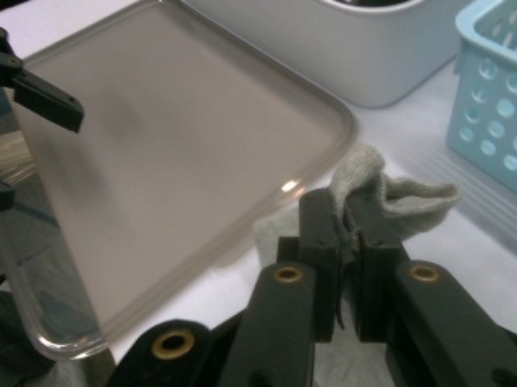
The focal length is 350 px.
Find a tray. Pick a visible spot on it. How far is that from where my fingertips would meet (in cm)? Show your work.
Where the fingertips would meet: at (328, 220), depth ~ 11.2 cm
Tray: at (212, 133), depth ~ 26.2 cm
Ahead = object depth - fingertip depth = 26.2 - 11.2 = 15.0 cm
Right of the fingertips ~ -7.5 cm
Down from the fingertips ~ -5.5 cm
Straight-line distance = sqrt(ahead**2 + right**2 + down**2) = sqrt(15.0**2 + (-7.5)**2 + (-5.5)**2) = 17.6 cm
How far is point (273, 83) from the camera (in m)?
0.284
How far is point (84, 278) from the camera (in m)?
0.208
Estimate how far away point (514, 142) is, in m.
0.181
